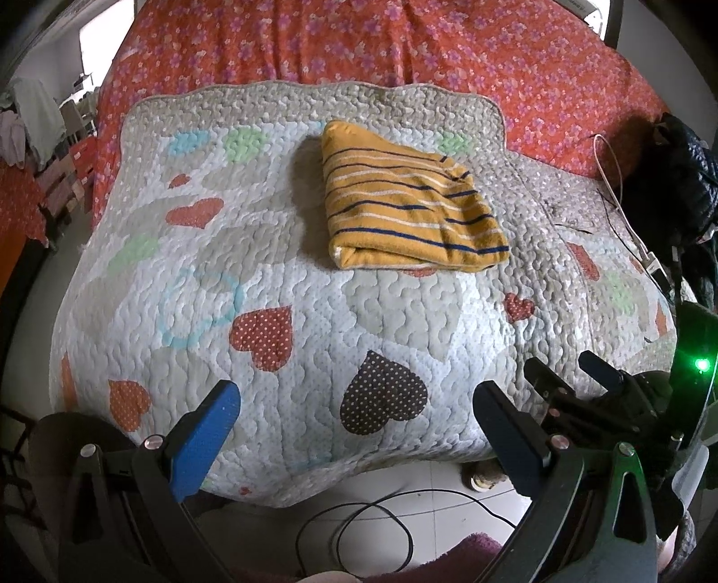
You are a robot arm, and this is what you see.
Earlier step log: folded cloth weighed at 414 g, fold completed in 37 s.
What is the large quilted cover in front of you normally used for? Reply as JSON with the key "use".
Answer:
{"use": "covering a bed"}
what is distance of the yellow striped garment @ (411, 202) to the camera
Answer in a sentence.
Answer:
It's roughly 0.278 meters from the lens.
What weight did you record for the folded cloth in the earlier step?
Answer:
The folded cloth was recorded at 414 g.
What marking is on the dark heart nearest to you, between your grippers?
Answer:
The dark heart is covered in small, light polka dots.
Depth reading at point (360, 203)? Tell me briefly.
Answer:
0.266 meters, roughly.
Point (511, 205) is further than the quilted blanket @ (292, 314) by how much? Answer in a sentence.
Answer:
Point (511, 205) is 0.132 meters farther back.
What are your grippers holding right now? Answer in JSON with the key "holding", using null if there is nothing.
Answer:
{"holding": null}
